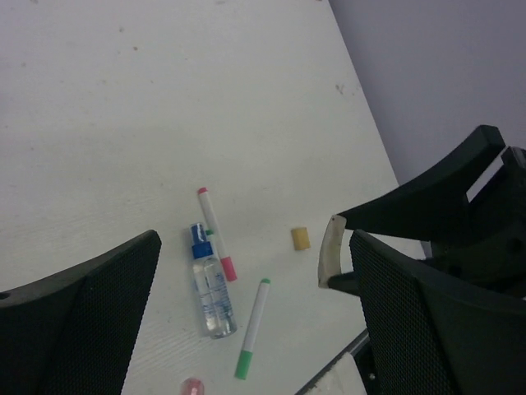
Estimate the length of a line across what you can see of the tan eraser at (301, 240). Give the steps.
Real size: about 3.2 cm
Edge pixels: (298, 228), (303, 249)
Apparent size = sqrt((303 - 298)^2 + (249 - 228)^2) = 22 px
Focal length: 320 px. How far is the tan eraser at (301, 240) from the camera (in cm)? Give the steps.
Depth = focal length * real size / apparent size = 320 * 3.2 / 22 = 46.5 cm
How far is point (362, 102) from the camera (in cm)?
73.6
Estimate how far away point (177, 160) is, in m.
0.402
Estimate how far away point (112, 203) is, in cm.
34.0
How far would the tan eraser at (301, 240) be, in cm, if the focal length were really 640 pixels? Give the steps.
Depth = focal length * real size / apparent size = 640 * 3.2 / 22 = 93.1 cm
